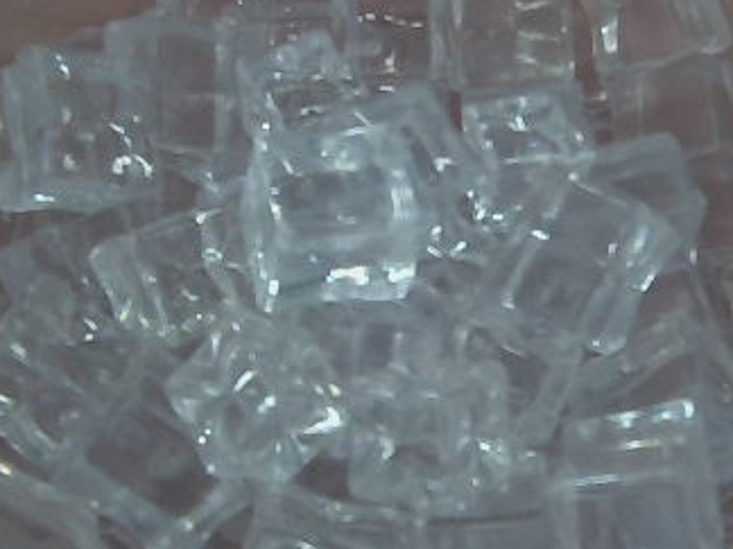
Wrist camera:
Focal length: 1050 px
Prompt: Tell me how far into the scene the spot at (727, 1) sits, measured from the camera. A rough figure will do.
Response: 21 cm

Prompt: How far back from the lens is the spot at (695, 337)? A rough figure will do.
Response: 18 cm

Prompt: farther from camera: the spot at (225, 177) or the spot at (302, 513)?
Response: the spot at (225, 177)

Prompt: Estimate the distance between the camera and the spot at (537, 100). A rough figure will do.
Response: 19 cm

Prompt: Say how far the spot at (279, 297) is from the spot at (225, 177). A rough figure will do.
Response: 3 cm

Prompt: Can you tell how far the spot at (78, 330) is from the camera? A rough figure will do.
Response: 18 cm

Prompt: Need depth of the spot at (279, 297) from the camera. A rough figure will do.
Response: 18 cm

